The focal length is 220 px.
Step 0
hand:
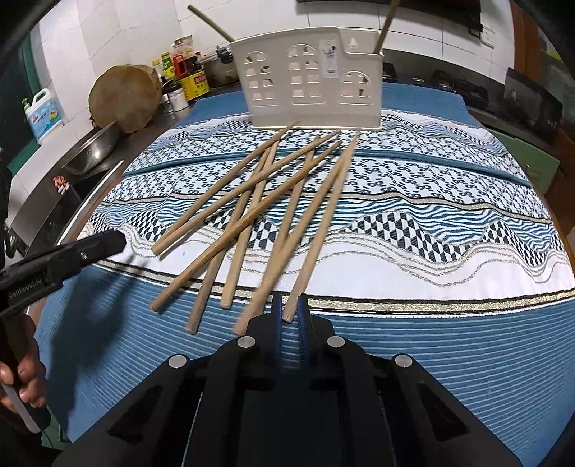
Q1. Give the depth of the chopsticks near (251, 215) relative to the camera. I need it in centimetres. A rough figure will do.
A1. 18 cm.

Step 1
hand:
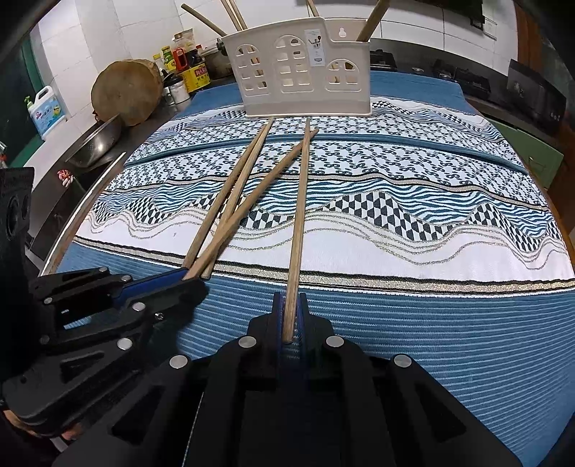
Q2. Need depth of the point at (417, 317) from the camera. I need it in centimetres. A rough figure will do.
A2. 11 cm.

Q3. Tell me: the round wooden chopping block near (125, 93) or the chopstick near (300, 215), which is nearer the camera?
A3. The chopstick.

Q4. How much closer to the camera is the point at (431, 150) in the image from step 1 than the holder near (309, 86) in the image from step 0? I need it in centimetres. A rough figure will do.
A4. 3 cm.

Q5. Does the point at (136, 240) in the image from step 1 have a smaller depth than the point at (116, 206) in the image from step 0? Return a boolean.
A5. True

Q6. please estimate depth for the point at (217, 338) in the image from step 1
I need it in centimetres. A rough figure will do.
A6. 12 cm.

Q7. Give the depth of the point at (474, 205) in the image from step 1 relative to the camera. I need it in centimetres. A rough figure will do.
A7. 14 cm.

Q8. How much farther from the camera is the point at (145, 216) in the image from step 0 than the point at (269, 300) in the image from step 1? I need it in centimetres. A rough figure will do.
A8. 9 cm.

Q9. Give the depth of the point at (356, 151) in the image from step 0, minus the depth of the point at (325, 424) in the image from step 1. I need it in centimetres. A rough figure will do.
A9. 13 cm.

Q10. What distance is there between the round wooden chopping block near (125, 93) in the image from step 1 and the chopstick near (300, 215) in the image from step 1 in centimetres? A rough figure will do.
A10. 87 cm.

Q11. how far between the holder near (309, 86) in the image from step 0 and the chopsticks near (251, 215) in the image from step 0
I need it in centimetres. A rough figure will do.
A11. 19 cm.

